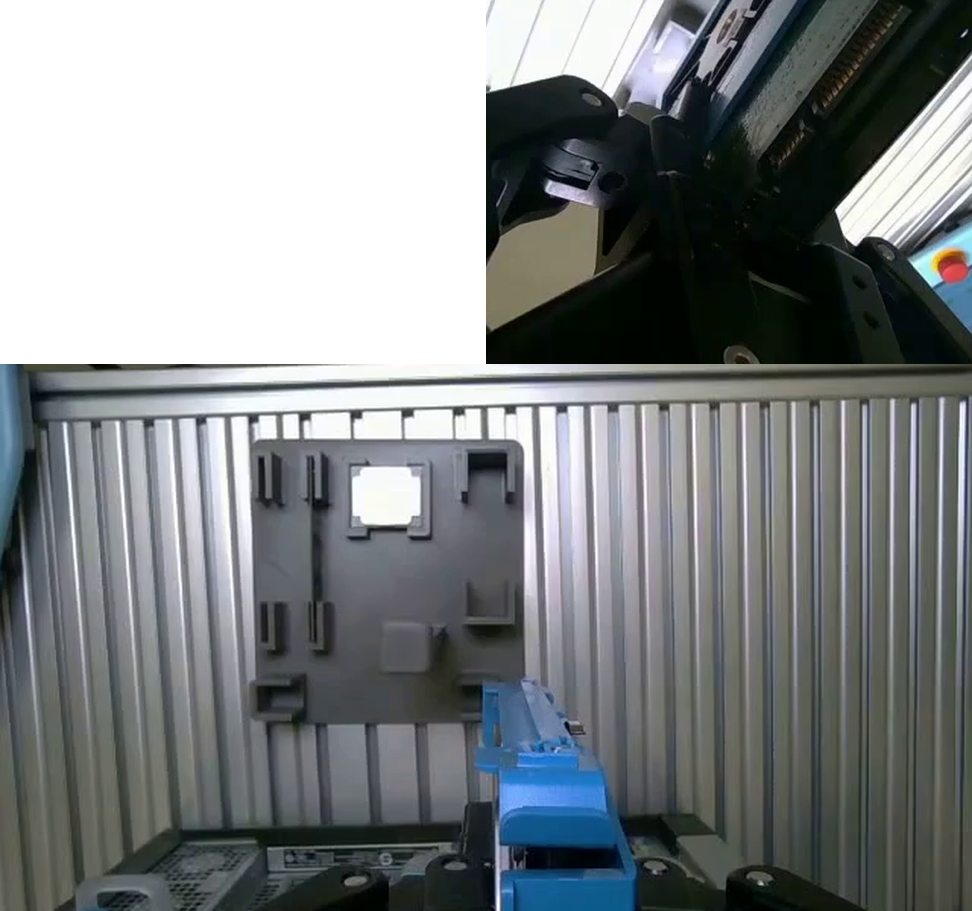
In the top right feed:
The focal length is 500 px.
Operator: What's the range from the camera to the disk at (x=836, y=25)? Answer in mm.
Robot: 99 mm
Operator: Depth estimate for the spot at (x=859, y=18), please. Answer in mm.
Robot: 93 mm
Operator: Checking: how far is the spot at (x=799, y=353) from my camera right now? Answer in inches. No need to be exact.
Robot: 3 in
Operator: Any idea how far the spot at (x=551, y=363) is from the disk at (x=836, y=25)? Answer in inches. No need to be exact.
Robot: 3 in
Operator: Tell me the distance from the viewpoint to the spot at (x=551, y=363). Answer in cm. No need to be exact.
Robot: 6 cm
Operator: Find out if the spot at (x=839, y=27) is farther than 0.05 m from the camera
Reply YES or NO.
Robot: YES
